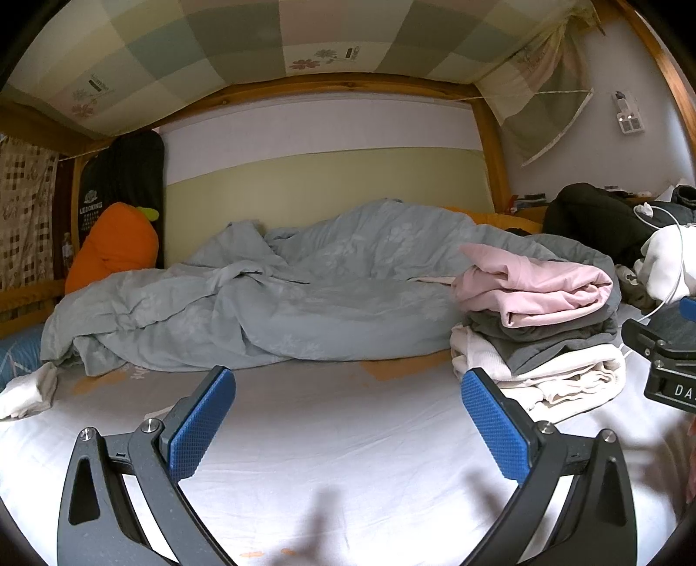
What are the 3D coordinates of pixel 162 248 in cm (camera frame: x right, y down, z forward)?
(-72.6, -16.7, 86.9)

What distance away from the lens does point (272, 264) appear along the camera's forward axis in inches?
28.30

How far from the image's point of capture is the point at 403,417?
249 mm

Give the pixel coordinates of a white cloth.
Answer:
(31, 388)

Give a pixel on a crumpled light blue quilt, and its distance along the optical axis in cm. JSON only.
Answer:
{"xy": [270, 296], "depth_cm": 47.7}

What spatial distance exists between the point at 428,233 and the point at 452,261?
0.449 feet

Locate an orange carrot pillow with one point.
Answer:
[113,248]

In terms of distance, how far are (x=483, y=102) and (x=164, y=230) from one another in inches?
60.68

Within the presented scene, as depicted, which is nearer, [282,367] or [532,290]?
[532,290]

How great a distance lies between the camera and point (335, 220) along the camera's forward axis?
0.82 meters

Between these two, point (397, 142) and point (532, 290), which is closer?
point (532, 290)

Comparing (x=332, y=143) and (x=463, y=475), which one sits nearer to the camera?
(x=463, y=475)

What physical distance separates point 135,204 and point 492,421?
3.923ft

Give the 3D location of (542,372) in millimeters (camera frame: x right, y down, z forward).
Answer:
(183, 76, 192)

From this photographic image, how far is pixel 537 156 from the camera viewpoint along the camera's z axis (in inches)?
28.71

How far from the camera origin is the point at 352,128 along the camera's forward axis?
0.94 m

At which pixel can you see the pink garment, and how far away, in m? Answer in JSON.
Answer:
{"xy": [540, 288], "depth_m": 0.193}

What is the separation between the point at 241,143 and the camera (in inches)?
34.44

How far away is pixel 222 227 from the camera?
0.90 meters

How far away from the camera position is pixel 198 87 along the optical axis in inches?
25.56

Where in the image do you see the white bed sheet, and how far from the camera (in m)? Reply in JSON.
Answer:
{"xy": [339, 436], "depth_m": 0.234}

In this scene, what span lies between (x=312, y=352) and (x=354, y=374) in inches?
3.29
